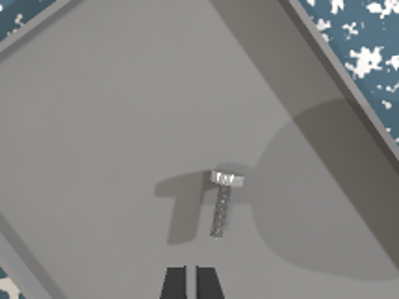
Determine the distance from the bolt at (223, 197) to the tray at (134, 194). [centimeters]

4.1 centimetres.

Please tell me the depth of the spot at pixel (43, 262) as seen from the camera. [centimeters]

22.2 centimetres.

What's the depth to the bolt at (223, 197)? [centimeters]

21.4 centimetres.

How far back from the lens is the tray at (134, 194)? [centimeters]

22.1 centimetres.

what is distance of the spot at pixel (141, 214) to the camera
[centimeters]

22.3 centimetres.

